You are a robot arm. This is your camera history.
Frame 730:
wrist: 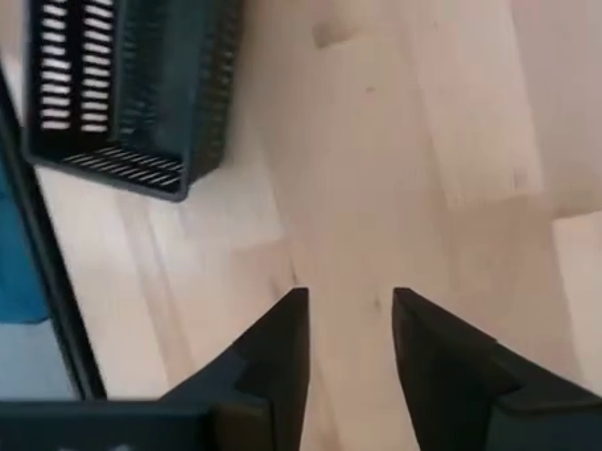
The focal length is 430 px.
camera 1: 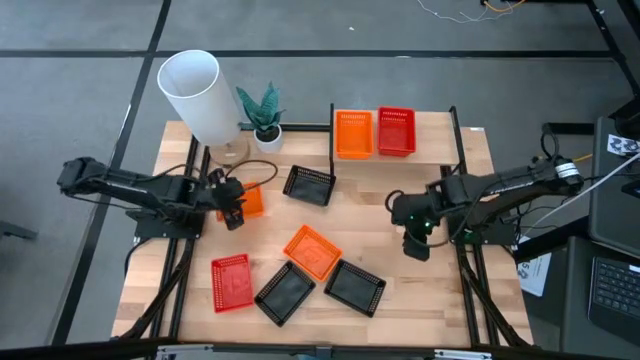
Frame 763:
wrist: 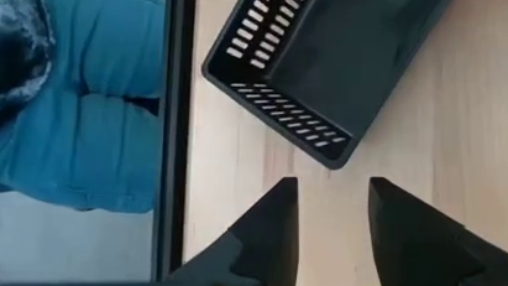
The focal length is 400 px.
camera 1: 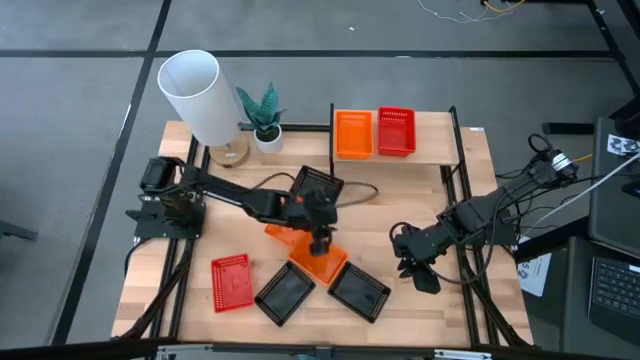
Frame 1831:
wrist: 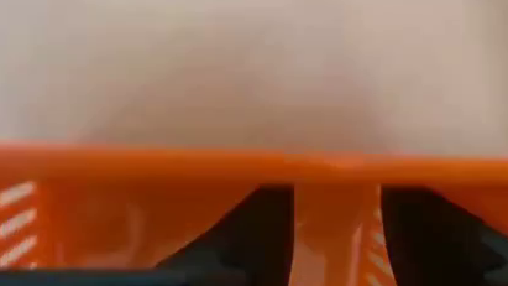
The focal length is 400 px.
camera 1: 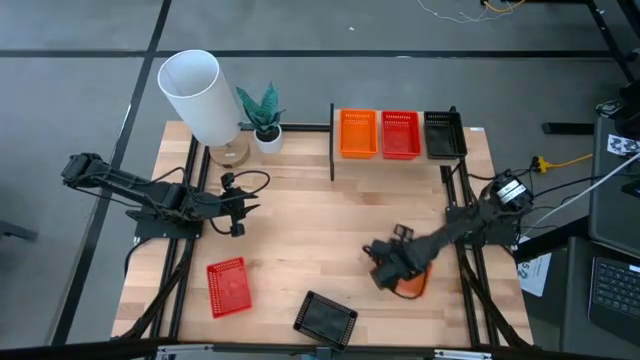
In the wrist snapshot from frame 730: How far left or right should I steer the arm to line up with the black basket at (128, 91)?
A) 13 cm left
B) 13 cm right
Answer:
A
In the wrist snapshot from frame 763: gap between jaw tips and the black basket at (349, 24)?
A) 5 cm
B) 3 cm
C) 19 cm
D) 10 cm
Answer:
C
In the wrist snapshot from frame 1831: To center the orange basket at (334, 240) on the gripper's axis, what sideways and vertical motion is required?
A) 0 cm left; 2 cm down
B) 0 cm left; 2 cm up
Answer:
A
